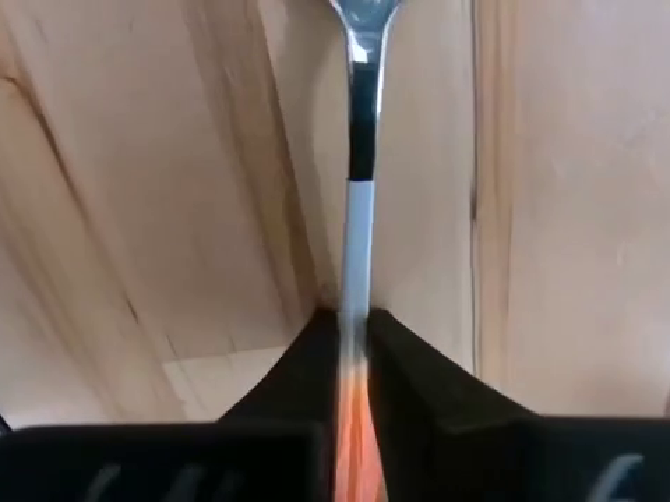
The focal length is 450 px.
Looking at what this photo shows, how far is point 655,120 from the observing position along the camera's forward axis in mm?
87

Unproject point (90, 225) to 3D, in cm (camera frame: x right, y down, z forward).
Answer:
(-5.3, -0.6, 9.5)

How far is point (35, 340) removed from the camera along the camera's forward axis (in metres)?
0.111

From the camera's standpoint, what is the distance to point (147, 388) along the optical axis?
11.9 centimetres

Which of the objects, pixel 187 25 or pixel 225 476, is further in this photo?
pixel 187 25

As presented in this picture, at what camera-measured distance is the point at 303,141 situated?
8.8cm

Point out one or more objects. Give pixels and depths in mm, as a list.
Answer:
- shiny metal spoon (359, 127): 84 mm

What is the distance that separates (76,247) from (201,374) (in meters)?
0.044

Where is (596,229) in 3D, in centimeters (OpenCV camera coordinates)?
(5.6, -0.5, 9.9)

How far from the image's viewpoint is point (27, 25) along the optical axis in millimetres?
76

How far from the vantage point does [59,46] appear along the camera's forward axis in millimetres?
78

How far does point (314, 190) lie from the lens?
93mm

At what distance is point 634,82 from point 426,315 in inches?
2.43

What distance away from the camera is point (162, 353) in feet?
0.371

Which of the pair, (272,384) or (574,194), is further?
(574,194)

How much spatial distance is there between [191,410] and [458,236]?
0.085 metres

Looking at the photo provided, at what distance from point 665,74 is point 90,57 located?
0.104 meters

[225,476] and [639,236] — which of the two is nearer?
[225,476]
